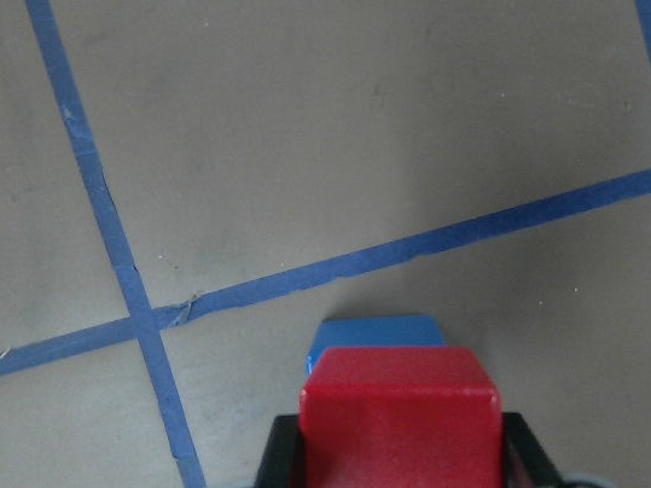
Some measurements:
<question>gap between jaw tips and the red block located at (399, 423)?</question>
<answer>17 millimetres</answer>
